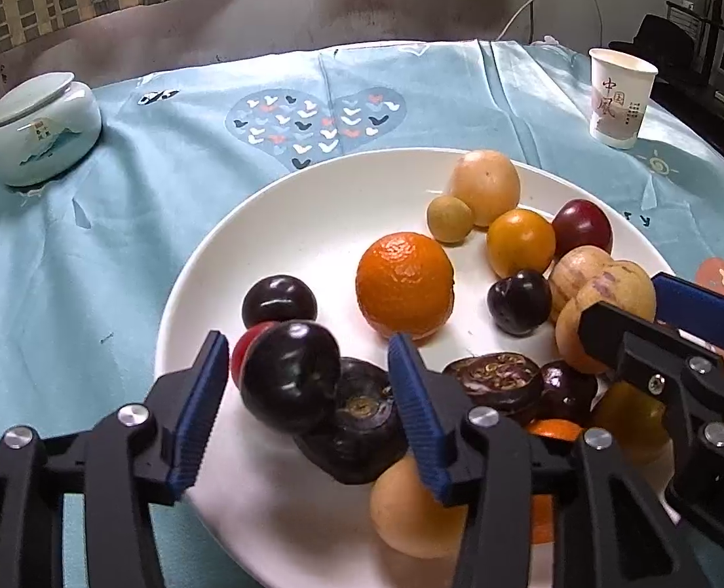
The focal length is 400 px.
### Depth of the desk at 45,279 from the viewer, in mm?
About 207 millimetres.

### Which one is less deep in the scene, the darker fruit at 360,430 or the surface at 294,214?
The darker fruit at 360,430 is closest.

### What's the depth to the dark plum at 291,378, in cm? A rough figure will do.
About 12 centimetres.

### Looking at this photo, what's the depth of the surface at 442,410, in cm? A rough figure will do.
9 centimetres from the camera.

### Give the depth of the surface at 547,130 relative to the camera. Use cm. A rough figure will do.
Depth: 32 centimetres.

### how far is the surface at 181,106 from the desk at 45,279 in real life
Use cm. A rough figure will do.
They're about 24 centimetres apart.

